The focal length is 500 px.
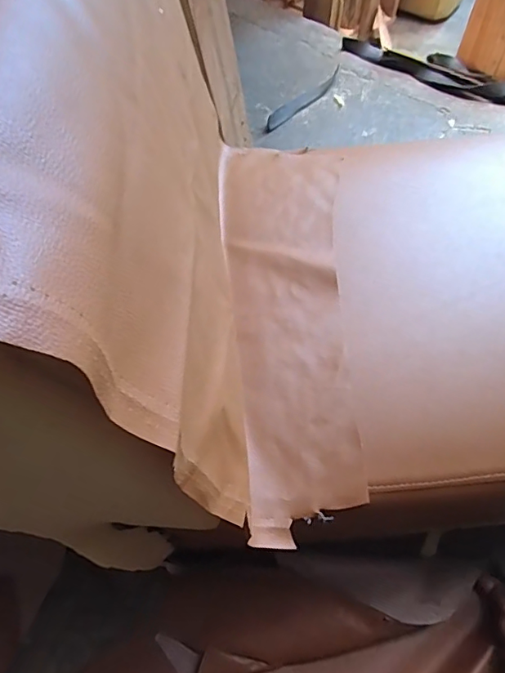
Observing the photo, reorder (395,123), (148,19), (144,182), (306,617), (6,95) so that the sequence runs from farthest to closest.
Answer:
(395,123), (306,617), (148,19), (144,182), (6,95)

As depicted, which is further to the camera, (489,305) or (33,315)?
(489,305)

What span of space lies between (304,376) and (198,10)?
1.423 ft

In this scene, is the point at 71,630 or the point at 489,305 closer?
the point at 489,305

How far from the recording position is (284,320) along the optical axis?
0.389 meters

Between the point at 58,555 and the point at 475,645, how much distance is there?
443mm

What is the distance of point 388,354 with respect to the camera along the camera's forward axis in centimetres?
36.9

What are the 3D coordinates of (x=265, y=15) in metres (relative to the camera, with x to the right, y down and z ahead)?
(0.029, -0.690, 1.081)

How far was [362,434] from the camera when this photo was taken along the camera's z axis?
1.145ft

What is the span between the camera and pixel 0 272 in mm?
122

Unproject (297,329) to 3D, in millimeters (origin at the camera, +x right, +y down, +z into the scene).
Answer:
(35, -5, 384)

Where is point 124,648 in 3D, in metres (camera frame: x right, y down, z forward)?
(-0.132, 0.322, 0.518)

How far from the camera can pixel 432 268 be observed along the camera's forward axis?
403mm

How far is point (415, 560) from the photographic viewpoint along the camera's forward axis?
0.531 meters

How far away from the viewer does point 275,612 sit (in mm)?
514

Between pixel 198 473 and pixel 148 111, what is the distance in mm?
173

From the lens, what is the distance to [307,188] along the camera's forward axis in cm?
45.3

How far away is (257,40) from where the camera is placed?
3.382ft

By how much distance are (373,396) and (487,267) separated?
0.147 meters

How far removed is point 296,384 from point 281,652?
0.313 meters

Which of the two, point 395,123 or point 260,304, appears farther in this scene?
point 395,123

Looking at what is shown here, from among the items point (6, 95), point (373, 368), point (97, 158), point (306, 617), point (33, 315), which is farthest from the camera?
point (306, 617)

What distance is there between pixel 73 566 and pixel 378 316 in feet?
1.439
